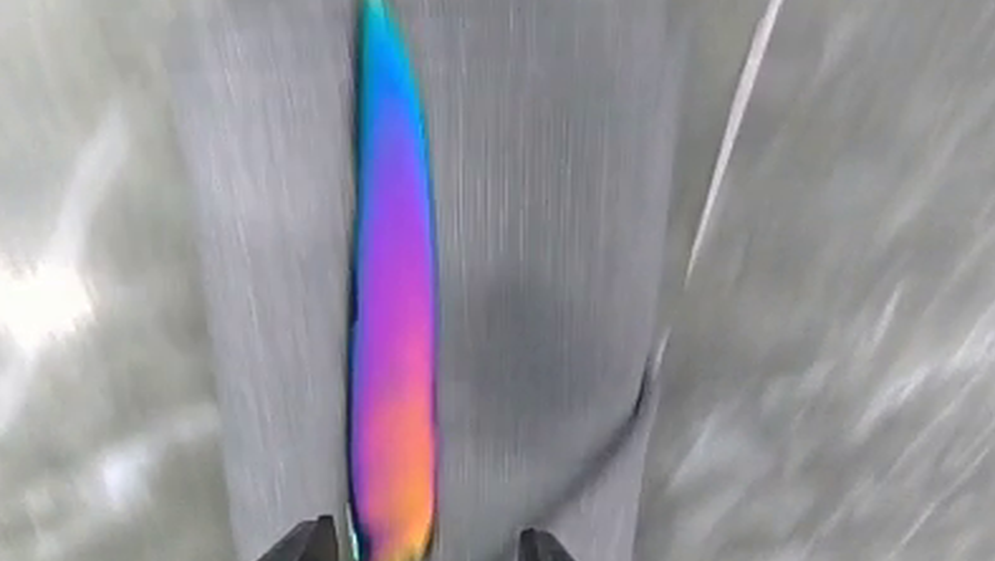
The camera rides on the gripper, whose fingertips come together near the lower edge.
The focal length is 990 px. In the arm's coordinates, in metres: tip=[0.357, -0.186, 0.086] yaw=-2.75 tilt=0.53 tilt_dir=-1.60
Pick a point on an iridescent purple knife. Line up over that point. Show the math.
Iridescent purple knife: at (395, 319)
Going straight down, the gripper lands at: (369, 397)
Offset right in the picture ≈ 0.006 m
Offset up in the picture ≈ 0.016 m
Picture right, in the arm's axes = (cos(yaw), sin(yaw)) = (cos(-2.75), sin(-2.75)) = (-0.924, -0.382)
Picture up, in the arm's axes = (-sin(yaw), cos(yaw)) = (0.382, -0.924)
Move = offset right × picture right + offset up × picture up = 0.006 × (-0.924, -0.382) + 0.016 × (0.382, -0.924) = (0.001, -0.017) m
Target = tip + move = (0.357, -0.186) + (0.001, -0.017) = (0.358, -0.203) m
Length of the move = √(0.001² + (-0.017)²) = 0.017 m
Already lined up (within 0.02 m)? 0.017 < 0.02, so yes
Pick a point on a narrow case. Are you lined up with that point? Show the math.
Narrow case: at (544, 246)
Going straight down, the gripper lands at: (369, 397)
Offset right in the picture ≈ 0.038 m
Offset up in the picture ≈ 0.030 m
Picture right, in the arm's axes = (cos(yaw), sin(yaw)) = (cos(-2.75), sin(-2.75)) = (-0.924, -0.382)
Picture up, in the arm's axes = (-sin(yaw), cos(yaw)) = (0.382, -0.924)
Move = offset right × picture right + offset up × picture up = 0.038 × (-0.924, -0.382) + 0.030 × (0.382, -0.924) = (-0.024, -0.042) m
Target = tip + move = (0.357, -0.186) + (-0.024, -0.042) = (0.333, -0.228) m
Length of the move = √((-0.024)² + (-0.042)²) = 0.048 m
Lined up (within 0.02 m)? 0.048 ≥ 0.02, so no
